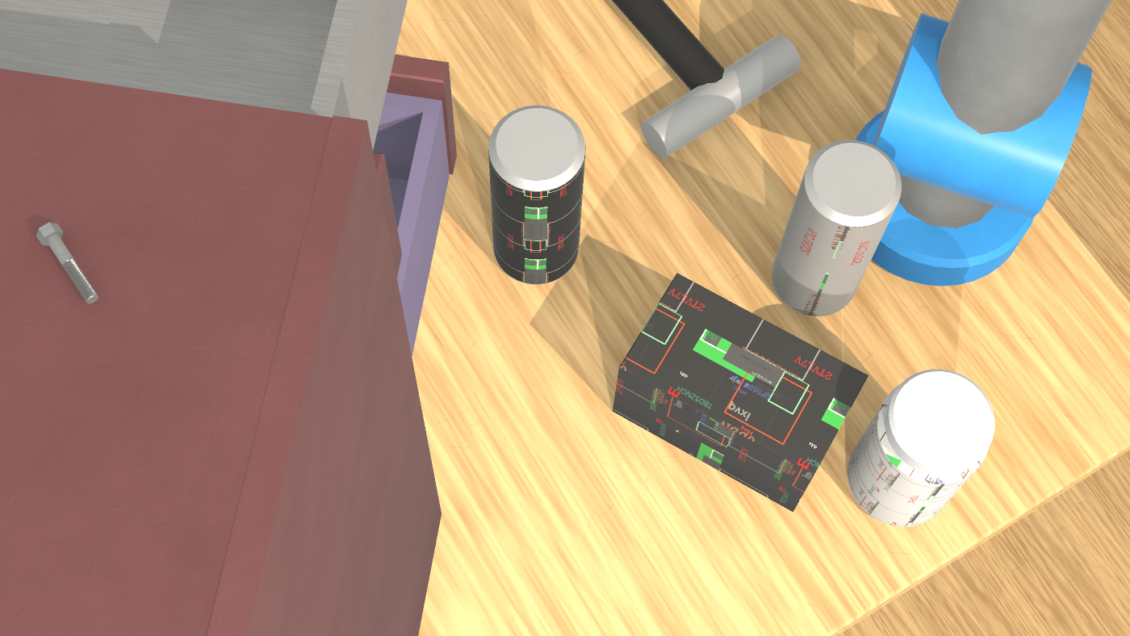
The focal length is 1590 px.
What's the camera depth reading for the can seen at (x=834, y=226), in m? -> Relative to the camera, the can seen at (x=834, y=226) sits at a depth of 0.859 meters.
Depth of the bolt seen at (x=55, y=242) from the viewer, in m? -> The bolt seen at (x=55, y=242) sits 0.475 meters from the camera.
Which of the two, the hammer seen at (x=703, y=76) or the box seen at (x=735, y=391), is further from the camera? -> Looking at the hammer seen at (x=703, y=76) and the box seen at (x=735, y=391), the one further back is the hammer.
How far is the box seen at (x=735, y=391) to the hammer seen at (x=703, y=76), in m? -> In the real scene, the box seen at (x=735, y=391) and the hammer seen at (x=703, y=76) are separated by 0.238 meters, point to point.
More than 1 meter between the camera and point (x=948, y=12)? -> Yes
